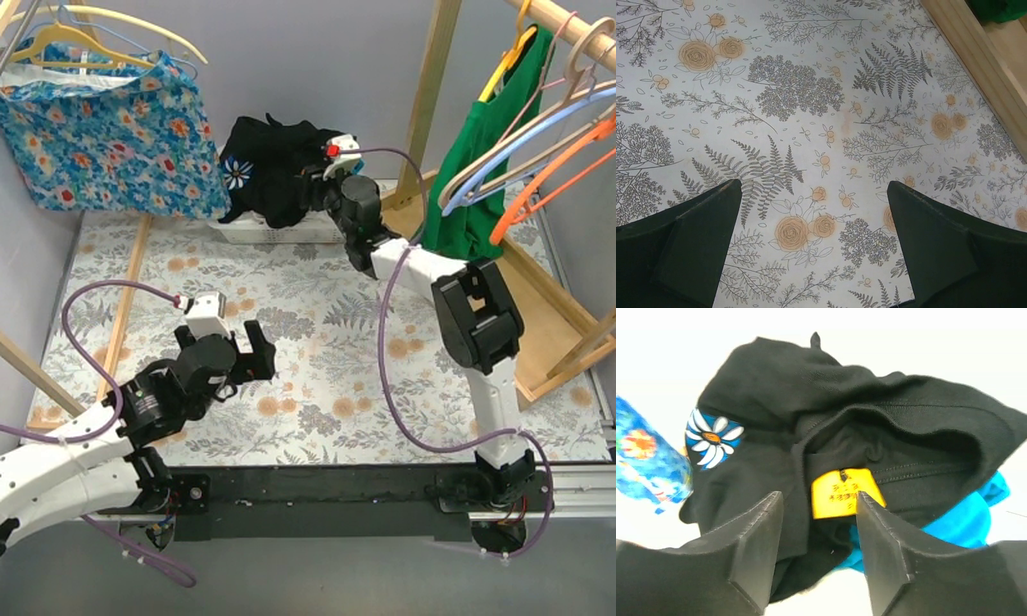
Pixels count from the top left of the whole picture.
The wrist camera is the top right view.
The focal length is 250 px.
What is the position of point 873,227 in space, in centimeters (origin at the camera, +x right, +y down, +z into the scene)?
(7.5, 9.3, 33.1)

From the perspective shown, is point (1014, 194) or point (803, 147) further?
point (1014, 194)

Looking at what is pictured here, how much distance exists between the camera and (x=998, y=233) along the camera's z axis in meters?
0.074

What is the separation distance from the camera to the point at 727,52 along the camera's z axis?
309 millimetres

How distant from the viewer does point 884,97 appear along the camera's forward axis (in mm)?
375

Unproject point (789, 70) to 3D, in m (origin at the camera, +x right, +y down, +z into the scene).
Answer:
(-0.036, -0.114, 0.332)

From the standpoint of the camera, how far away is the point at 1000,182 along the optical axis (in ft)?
1.394

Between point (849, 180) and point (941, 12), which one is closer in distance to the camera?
point (849, 180)

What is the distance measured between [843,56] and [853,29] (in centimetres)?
5.4

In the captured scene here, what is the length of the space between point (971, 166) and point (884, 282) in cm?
23.8

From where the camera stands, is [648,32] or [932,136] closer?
[648,32]

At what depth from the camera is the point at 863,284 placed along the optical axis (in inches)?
12.30

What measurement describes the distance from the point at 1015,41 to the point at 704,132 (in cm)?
61.1

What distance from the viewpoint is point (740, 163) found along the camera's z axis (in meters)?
0.290

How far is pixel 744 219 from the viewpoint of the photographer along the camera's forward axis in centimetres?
28.0

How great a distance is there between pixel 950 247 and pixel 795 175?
0.778ft

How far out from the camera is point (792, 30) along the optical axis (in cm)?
34.5

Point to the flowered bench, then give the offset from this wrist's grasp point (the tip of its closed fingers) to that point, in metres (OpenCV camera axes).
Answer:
(809, 96), offset (-0.009, -0.097, 0.185)
